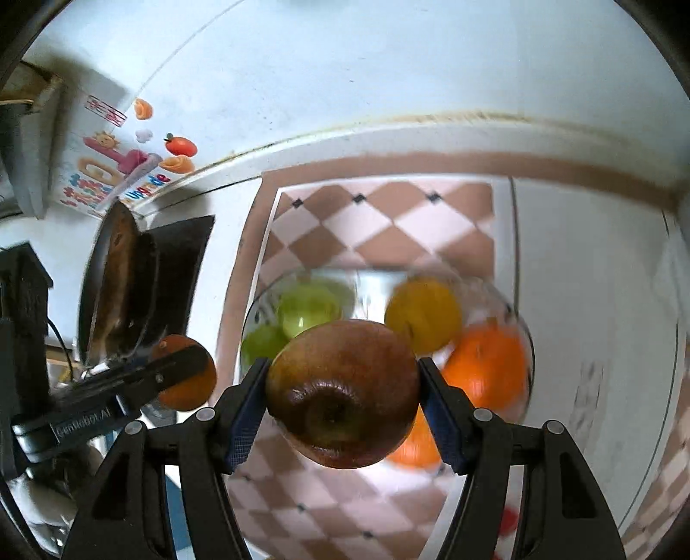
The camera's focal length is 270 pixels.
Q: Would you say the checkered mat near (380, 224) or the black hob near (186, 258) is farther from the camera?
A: black hob
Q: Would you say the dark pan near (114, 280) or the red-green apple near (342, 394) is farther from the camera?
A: dark pan
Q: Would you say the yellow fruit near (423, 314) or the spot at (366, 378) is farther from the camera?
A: yellow fruit near (423, 314)
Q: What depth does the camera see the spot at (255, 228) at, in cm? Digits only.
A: 34.0
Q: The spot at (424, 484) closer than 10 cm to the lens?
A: No
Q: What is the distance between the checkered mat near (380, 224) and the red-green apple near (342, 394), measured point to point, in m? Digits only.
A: 0.215
